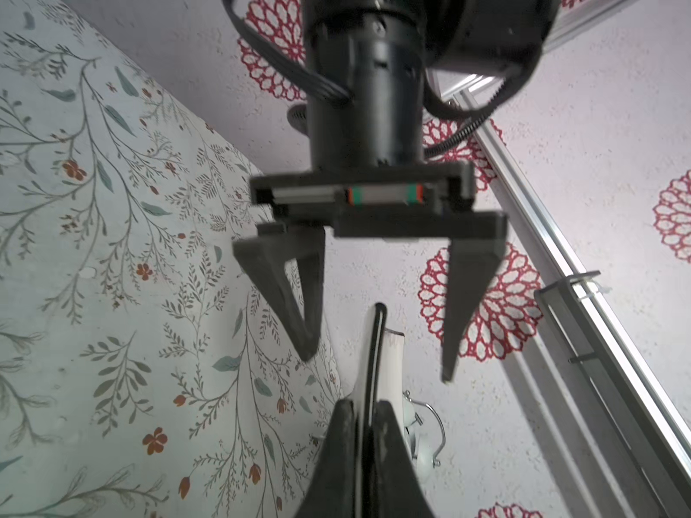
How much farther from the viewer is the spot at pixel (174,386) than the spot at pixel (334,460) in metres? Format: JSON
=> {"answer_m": 0.180}
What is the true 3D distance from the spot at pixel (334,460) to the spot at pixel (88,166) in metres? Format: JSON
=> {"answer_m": 0.310}
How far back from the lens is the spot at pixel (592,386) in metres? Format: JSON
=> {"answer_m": 0.327}
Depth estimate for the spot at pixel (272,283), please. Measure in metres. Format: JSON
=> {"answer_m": 0.143}
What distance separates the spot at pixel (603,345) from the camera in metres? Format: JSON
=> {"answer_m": 0.307}
